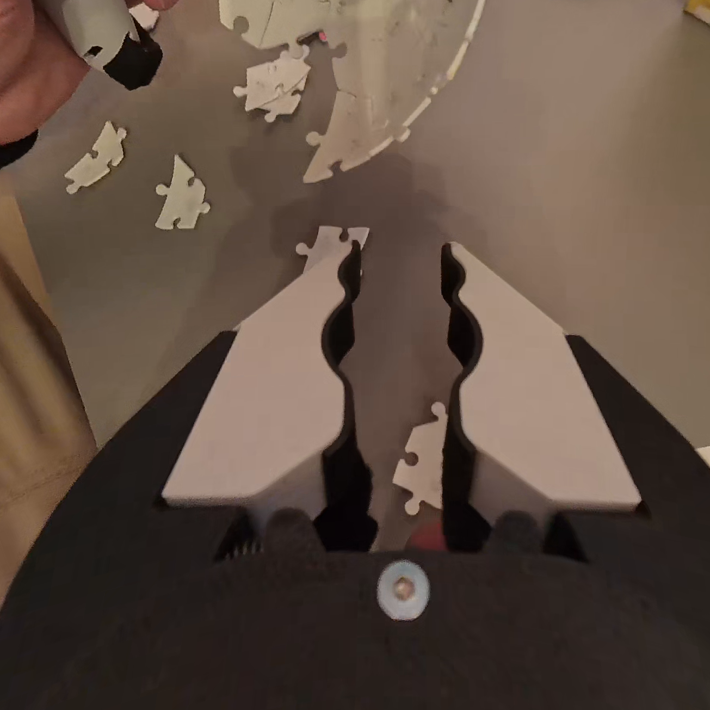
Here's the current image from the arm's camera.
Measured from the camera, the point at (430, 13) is 125 mm away.
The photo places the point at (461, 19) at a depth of 105 mm.
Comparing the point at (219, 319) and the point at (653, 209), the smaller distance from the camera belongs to the point at (653, 209).
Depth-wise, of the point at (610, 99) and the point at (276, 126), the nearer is the point at (610, 99).
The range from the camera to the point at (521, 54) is 181 mm.
